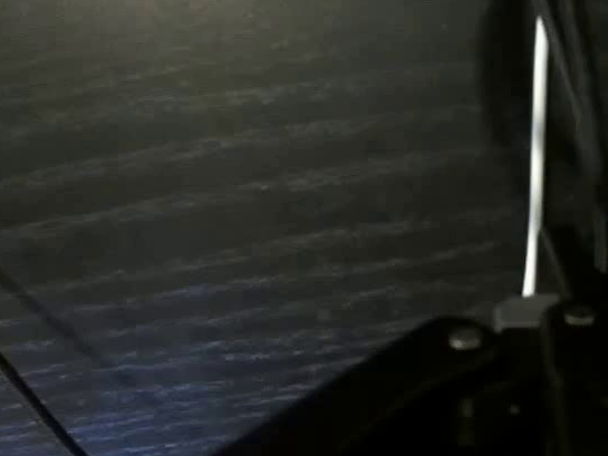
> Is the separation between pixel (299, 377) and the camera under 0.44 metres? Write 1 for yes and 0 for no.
1
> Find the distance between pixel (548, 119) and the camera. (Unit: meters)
Approx. 0.195 metres.
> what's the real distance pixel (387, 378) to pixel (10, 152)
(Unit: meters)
Approx. 0.166 metres.
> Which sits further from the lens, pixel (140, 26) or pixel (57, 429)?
Pixel (57, 429).
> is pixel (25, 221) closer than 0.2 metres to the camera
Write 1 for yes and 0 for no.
0
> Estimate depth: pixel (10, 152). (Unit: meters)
Approx. 0.243 metres.
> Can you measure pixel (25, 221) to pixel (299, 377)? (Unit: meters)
Approx. 0.090 metres.
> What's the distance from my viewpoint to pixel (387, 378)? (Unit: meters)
Approx. 0.111 metres.
